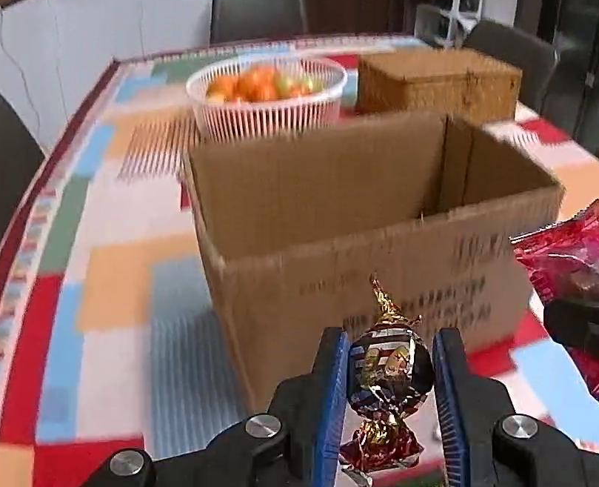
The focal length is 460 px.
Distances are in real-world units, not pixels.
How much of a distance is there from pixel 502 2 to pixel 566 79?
53.1 cm

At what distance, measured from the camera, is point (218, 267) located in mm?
222

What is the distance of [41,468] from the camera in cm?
28.2

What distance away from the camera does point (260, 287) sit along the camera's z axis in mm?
231

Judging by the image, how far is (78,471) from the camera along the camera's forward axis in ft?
0.931

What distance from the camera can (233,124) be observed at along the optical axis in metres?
0.625

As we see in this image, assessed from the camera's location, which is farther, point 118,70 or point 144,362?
point 118,70

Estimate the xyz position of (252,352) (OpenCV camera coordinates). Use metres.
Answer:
(-0.028, 0.062, 0.257)

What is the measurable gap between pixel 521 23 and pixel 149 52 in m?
1.733

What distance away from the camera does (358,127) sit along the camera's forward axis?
1.176 ft

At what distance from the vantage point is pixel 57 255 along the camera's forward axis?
18.89 inches

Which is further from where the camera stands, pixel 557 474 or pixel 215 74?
pixel 215 74

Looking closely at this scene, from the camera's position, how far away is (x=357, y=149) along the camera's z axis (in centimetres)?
36.9

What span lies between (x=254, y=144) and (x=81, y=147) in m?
0.494

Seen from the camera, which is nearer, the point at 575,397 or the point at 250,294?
the point at 250,294

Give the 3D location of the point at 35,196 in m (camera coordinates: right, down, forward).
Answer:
(-0.390, -0.062, 0.581)

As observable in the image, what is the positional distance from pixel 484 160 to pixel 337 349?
0.297 m
